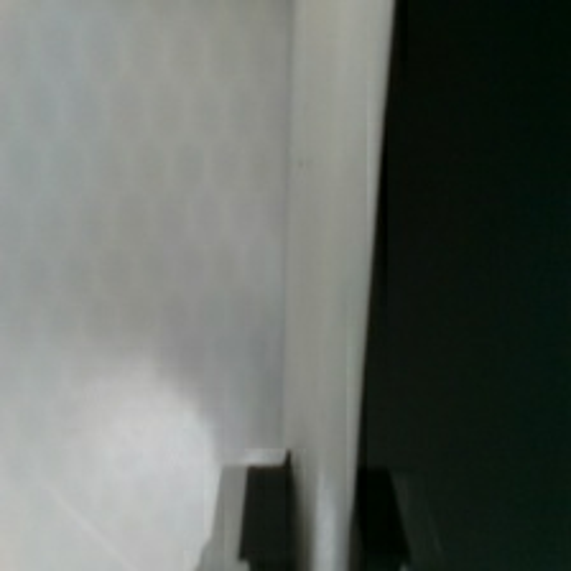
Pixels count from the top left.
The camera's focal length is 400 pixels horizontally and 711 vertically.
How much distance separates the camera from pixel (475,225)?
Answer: 10.1 centimeters.
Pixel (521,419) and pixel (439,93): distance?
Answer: 6.6 centimeters.
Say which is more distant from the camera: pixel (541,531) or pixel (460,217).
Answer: Pixel (541,531).
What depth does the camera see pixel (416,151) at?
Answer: 9.7 centimeters.
